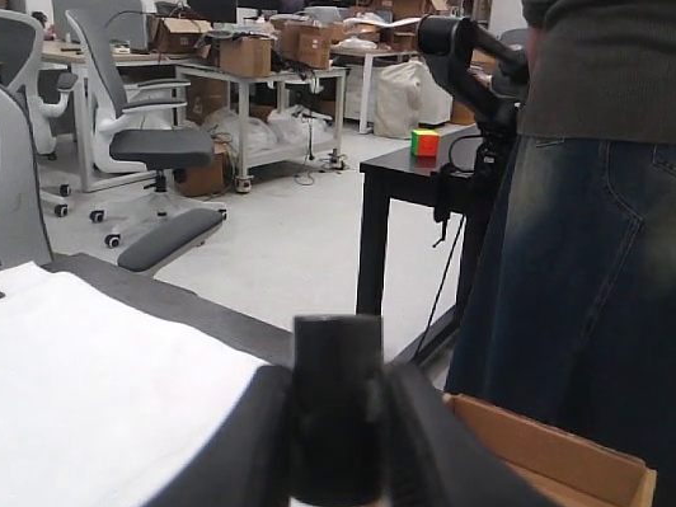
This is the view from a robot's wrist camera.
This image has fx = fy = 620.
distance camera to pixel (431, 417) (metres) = 0.09
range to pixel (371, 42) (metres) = 5.24
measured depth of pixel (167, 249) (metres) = 1.12
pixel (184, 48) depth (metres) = 3.50
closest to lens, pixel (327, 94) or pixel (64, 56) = pixel (64, 56)
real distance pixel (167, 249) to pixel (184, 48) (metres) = 2.69
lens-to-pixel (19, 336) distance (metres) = 0.64
